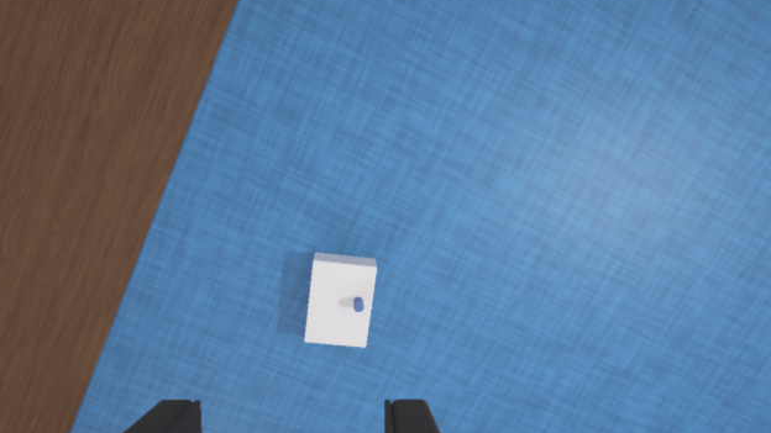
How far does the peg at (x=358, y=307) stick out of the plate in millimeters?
10

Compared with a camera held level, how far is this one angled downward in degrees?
78

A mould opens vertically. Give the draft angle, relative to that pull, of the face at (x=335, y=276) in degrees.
90

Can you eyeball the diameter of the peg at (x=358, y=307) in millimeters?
8

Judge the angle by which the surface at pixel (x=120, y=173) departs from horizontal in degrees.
0

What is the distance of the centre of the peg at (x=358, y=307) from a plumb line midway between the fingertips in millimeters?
59

